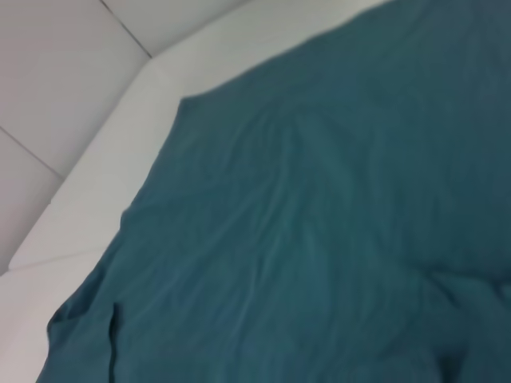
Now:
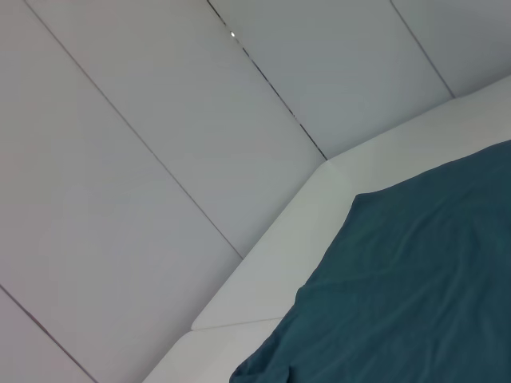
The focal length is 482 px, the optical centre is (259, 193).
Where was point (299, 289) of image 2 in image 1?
[123, 211]
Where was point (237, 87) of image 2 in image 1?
out of view
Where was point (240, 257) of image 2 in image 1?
[61, 178]
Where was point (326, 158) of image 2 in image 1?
[150, 56]
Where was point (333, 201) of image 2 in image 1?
[158, 106]
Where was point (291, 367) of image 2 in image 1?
[115, 303]
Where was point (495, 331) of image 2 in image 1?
[315, 242]
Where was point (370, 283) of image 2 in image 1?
[197, 199]
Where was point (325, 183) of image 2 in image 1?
[150, 85]
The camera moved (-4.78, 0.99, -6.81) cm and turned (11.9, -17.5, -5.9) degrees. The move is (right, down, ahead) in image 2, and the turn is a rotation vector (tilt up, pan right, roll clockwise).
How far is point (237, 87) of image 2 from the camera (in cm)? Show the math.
Same point in image 1: out of view, so can't triangulate
Depth ≈ 117.4 cm
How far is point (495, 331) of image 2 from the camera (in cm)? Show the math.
Same point in image 1: (315, 242)
Lens distortion: small
With the camera's turn undone = (315, 242) rotated by (-11.9, 17.5, 5.9) degrees = (470, 372)
Shift in y = 372 − 331 = 41 px
Pixels from centre = 372 − 193 = 179 px
Depth = (focal length × move down − pixels from centre × move ahead) ÷ shift = (482 × 0.99 − 179 × (-6.81)) ÷ 41 = (477.18 − (-1218.99)) ÷ 41 = 1696.17 ÷ 41 = 41.4 cm
